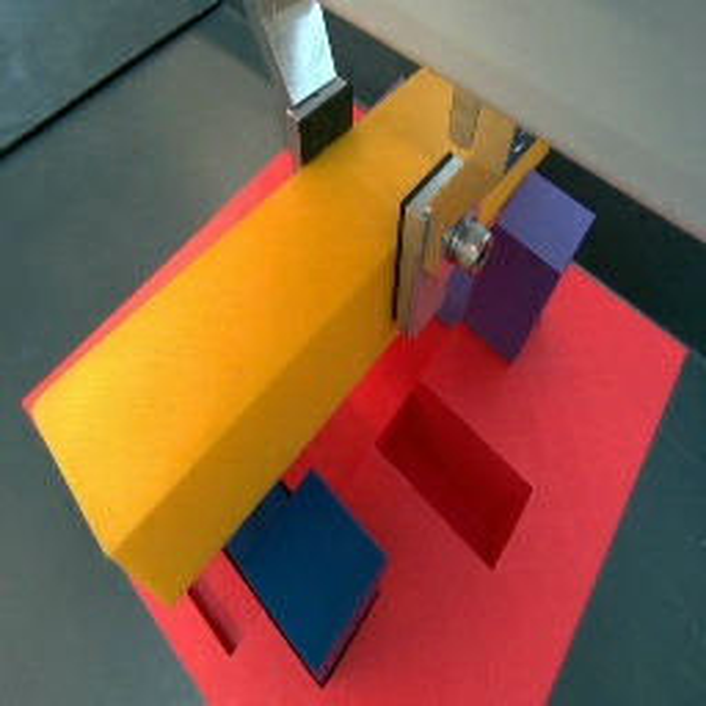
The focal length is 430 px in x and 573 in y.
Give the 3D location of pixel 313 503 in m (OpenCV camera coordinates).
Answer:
(-0.009, 0.033, 0.127)

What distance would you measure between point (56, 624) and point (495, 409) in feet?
0.751

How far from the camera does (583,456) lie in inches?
7.47

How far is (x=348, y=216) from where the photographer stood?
121 mm

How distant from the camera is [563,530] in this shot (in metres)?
0.177

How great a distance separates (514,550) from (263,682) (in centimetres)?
10.5

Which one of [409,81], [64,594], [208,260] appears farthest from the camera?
[64,594]

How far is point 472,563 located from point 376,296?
10.1 centimetres

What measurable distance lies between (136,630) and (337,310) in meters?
0.183

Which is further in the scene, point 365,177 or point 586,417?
point 586,417

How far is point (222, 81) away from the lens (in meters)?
0.382

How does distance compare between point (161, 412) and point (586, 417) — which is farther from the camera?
point (586, 417)

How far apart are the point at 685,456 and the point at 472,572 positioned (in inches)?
6.63

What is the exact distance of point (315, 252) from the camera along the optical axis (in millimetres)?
115

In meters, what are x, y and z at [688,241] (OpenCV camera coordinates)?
(0.200, -0.049, 0.249)

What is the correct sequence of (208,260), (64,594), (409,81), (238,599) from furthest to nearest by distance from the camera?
(64,594) → (238,599) → (409,81) → (208,260)

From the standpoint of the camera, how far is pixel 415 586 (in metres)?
0.169

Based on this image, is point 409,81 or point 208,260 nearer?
point 208,260

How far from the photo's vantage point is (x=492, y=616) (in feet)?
0.540

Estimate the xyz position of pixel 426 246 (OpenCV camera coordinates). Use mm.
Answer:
(21, -20, 110)

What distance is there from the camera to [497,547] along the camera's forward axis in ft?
0.641

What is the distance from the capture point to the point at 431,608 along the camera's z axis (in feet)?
0.544

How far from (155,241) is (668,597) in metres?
0.353
